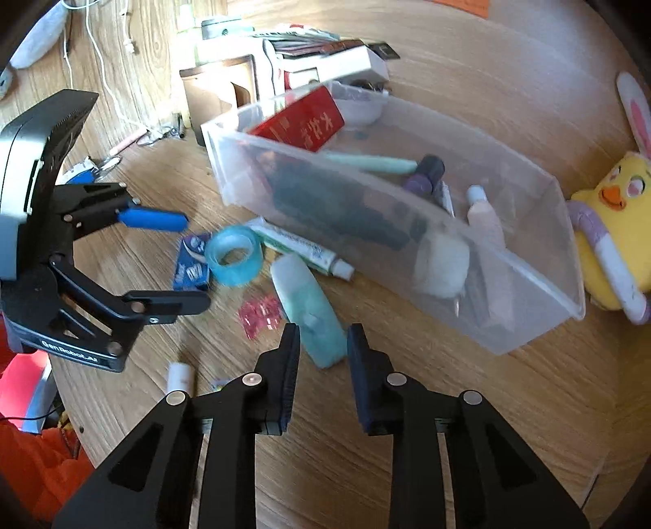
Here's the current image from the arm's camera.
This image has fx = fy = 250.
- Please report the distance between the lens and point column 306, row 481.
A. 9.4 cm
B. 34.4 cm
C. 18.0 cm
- A
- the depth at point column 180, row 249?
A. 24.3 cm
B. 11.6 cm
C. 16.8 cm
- C
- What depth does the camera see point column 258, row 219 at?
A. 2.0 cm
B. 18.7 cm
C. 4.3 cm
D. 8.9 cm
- B
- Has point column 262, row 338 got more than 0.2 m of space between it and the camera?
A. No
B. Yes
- A
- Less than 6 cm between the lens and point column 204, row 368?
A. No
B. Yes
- A
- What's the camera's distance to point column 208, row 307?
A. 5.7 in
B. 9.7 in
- A
